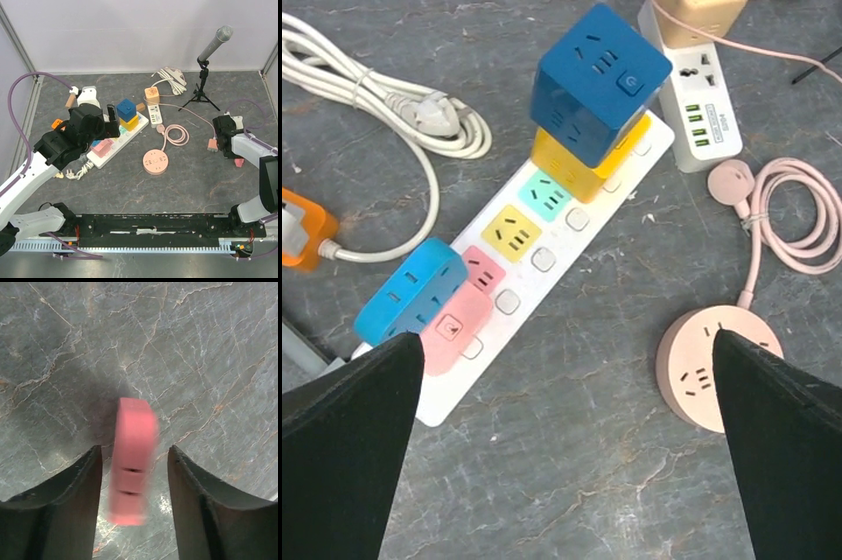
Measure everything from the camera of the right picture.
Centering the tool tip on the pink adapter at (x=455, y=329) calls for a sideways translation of 6.8 cm left.
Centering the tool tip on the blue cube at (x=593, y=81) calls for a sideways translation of 1.5 cm right.
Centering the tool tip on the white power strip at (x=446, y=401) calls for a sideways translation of 8.7 cm left.
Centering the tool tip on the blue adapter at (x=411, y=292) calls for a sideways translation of 7.7 cm left.
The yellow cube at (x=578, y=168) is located 22.0 cm from the end effector's fingertips.
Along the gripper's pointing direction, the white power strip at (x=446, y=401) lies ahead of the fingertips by 8.1 cm.
